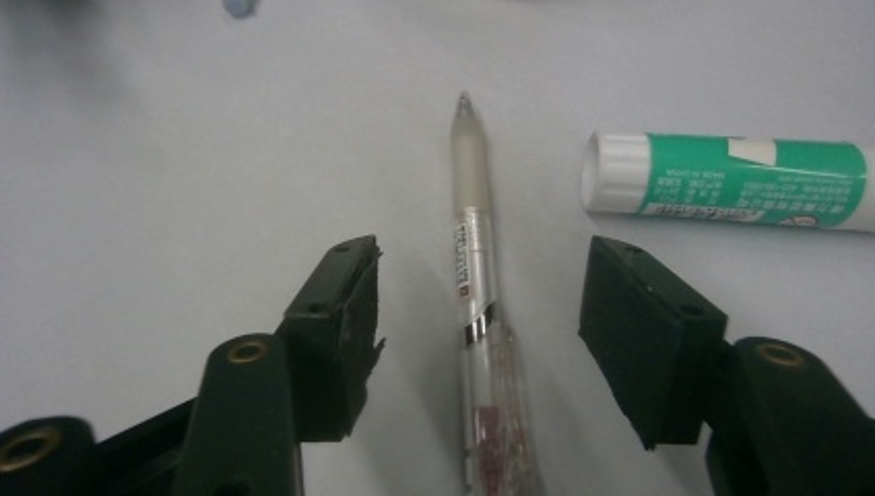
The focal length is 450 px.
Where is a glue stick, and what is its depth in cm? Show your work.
Position in the image: (708, 178)
Edges: (727, 220), (732, 137)
Size in the image = √((732 - 727)² + (220 - 137)²) = 83 px
Actual size ≈ 2.4 cm
Distance from the camera = focal length · actual size / size in the image = 450 · 2.4 / 83 = 13.0 cm
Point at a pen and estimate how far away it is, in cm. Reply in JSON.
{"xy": [500, 459], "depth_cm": 11.1}
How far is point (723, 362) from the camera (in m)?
0.068
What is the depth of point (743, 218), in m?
0.134
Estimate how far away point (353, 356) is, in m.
0.078
